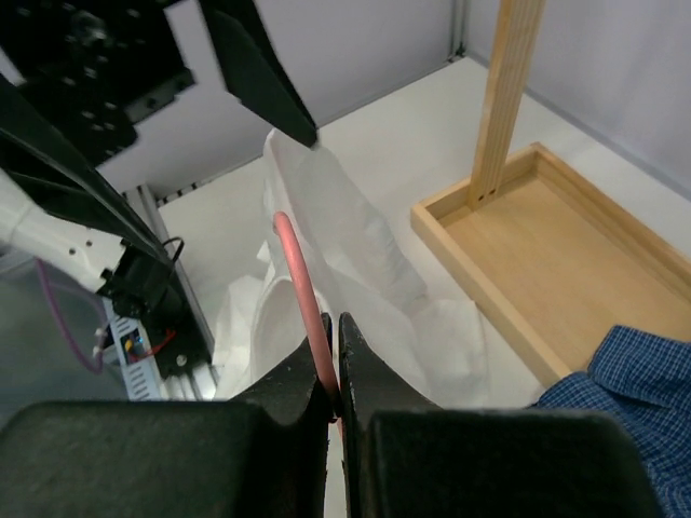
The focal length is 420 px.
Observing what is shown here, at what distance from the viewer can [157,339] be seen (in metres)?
0.599

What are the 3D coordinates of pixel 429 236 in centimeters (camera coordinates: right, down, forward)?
(12.1, -3.7, 61.3)

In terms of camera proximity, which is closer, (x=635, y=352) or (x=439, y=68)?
(x=635, y=352)

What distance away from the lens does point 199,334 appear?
59.7cm

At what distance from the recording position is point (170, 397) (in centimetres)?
55.5

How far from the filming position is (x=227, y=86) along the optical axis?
239mm

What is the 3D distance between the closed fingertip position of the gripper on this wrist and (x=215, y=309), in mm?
519

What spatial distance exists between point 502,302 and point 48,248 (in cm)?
52.5

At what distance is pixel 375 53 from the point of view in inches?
33.63

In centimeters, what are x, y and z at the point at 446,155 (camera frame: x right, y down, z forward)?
(17.7, -18.7, 74.0)

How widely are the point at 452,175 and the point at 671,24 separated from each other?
34.4cm

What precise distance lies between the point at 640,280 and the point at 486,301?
21.8cm

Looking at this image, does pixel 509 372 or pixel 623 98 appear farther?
pixel 623 98

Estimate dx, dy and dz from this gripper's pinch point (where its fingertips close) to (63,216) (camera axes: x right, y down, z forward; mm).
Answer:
(-131, -42, 50)

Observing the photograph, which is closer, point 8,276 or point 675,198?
point 675,198

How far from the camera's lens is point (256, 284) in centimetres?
63.8

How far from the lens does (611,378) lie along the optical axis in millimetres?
485

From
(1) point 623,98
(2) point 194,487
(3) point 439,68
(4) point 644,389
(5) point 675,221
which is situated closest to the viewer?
(2) point 194,487

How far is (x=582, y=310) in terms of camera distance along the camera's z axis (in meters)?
0.550

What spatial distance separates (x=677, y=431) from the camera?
416 mm

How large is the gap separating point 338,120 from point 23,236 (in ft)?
1.865

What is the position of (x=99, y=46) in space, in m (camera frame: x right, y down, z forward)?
(-0.114, -0.100, 0.193)

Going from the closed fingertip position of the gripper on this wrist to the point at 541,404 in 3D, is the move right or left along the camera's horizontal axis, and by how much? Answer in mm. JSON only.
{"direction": "right", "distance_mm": 229}

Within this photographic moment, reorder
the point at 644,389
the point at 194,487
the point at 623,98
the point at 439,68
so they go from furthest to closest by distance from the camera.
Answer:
the point at 439,68 > the point at 623,98 > the point at 644,389 > the point at 194,487

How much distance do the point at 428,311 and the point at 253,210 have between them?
347 mm

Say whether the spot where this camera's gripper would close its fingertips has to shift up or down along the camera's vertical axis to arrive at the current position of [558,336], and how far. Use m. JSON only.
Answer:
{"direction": "down", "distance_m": 0.074}

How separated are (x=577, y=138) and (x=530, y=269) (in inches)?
11.72
